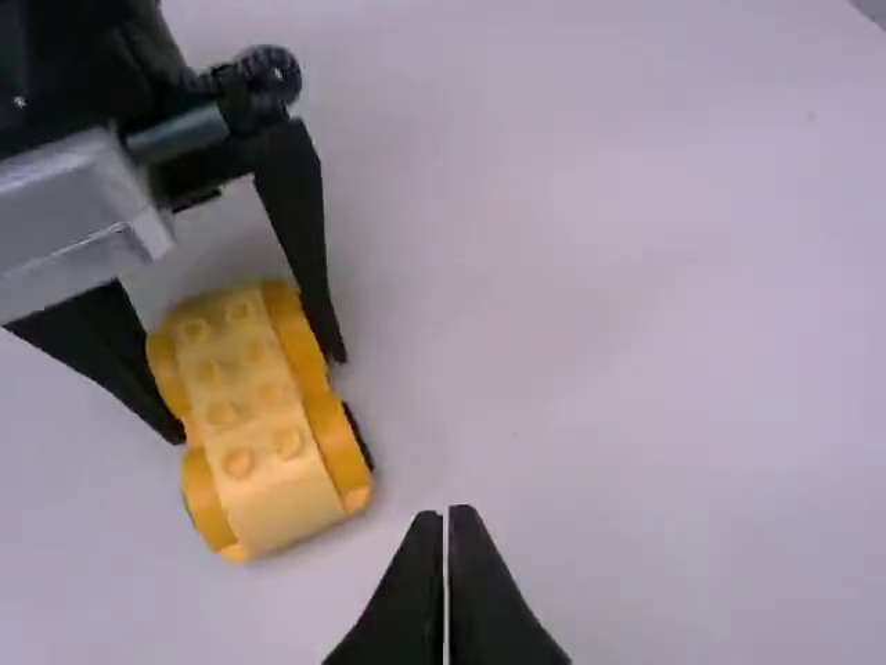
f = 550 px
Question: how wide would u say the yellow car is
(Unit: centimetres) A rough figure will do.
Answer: I'd say 5 centimetres.

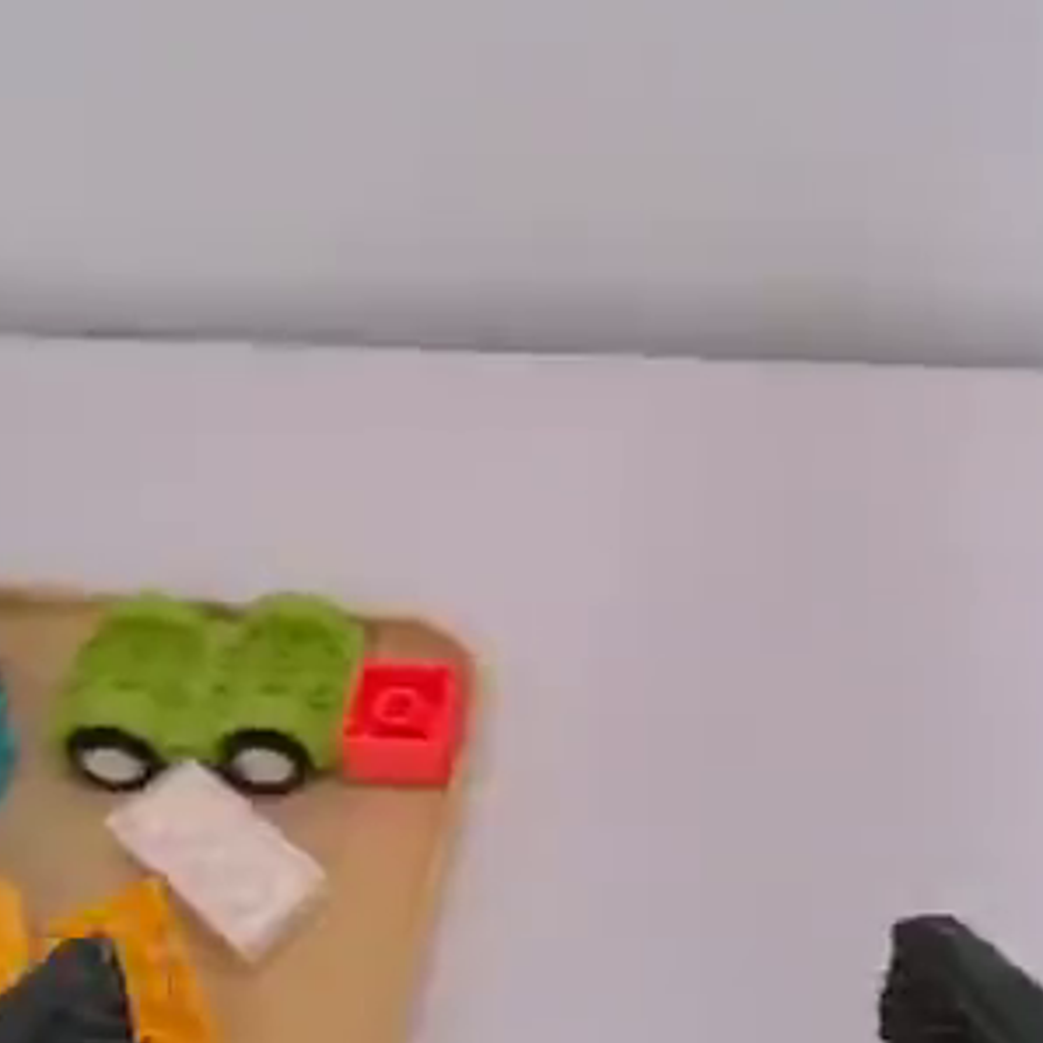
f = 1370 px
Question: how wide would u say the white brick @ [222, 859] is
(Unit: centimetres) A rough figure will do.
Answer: I'd say 3 centimetres.

